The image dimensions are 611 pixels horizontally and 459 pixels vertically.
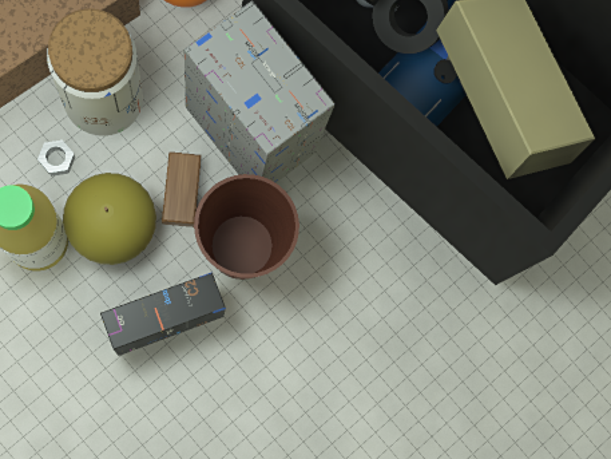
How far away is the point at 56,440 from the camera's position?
98.1cm

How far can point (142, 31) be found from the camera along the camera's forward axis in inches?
41.15

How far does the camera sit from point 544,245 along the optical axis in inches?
34.20

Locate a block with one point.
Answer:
(181, 189)

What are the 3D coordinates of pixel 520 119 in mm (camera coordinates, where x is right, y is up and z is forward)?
(159, 81, 900)

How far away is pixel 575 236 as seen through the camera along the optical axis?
3.441 feet

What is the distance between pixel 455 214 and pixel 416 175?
44 mm

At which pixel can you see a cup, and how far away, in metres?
[246,226], 1.020 metres

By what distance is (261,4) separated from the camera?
911 millimetres

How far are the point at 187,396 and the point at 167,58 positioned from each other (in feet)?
0.941

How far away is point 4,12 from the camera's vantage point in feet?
3.177

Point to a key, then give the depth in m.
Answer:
(445,71), 0.987 m

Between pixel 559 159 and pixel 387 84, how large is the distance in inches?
6.05

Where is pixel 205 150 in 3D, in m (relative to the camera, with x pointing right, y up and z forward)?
(-0.085, 0.067, 1.032)

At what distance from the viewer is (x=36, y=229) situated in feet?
2.918

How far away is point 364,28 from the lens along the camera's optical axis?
1060mm

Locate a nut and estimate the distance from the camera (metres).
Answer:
[56,147], 1.012 metres
